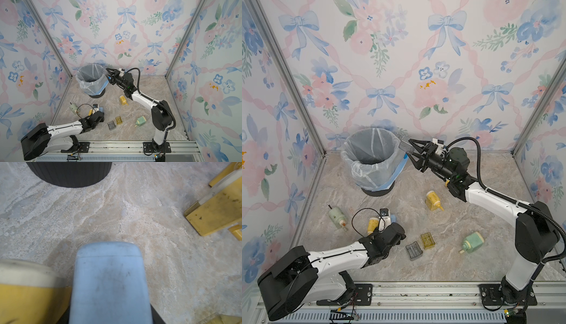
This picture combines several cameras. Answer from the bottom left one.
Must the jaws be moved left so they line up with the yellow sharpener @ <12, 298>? Yes
